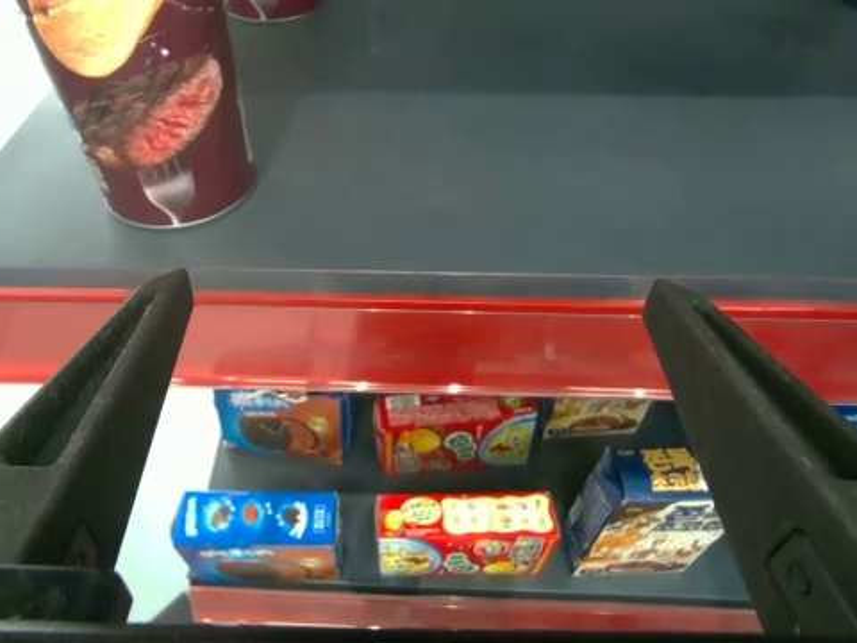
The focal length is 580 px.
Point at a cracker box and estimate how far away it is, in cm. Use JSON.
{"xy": [452, 533], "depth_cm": 47.3}
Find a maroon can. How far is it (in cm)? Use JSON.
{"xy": [134, 52], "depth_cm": 18.2}
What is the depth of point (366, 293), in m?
0.215
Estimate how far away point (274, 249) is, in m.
0.222
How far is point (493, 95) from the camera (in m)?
0.296
